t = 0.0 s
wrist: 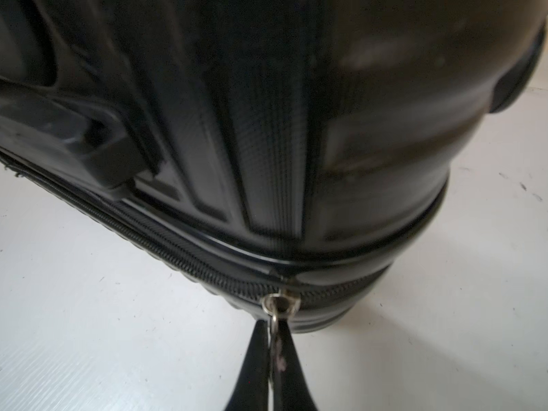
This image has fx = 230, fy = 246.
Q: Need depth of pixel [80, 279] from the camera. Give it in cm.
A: Approx. 20.8 cm
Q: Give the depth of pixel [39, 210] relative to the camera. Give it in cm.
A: Approx. 26.1 cm
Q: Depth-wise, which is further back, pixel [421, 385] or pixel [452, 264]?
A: Pixel [452, 264]
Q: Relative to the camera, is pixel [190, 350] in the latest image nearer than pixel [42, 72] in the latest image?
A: No
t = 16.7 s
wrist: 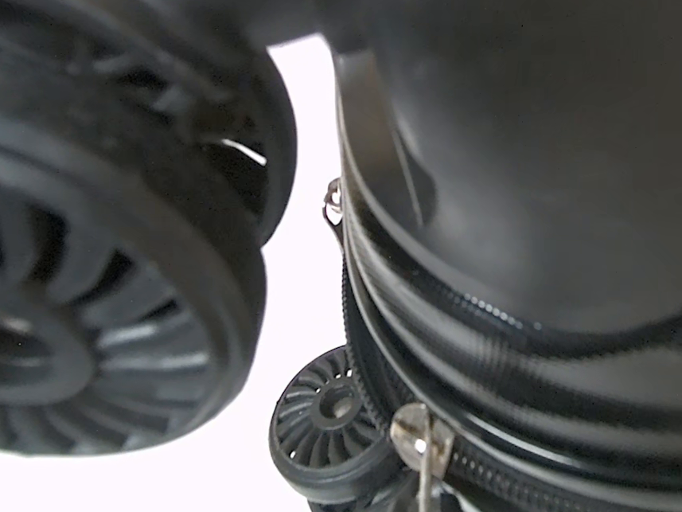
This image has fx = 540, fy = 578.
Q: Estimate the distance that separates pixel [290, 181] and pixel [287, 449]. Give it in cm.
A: Approx. 13.0 cm
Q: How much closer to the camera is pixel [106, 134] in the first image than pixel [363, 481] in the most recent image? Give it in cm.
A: 11.4 cm
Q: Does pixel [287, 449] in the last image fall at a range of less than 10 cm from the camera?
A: No
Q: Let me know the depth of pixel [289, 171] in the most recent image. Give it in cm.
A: Approx. 8.4 cm
